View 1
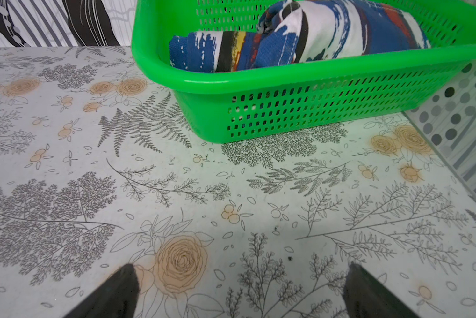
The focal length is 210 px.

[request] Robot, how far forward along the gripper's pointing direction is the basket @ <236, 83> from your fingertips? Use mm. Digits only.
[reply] 88
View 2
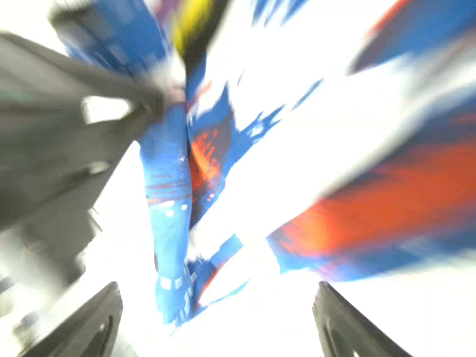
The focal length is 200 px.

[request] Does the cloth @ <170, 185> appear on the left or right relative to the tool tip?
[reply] left
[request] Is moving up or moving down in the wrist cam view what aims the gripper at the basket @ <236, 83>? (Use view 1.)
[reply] up
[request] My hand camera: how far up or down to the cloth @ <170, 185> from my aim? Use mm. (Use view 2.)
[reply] 19 up
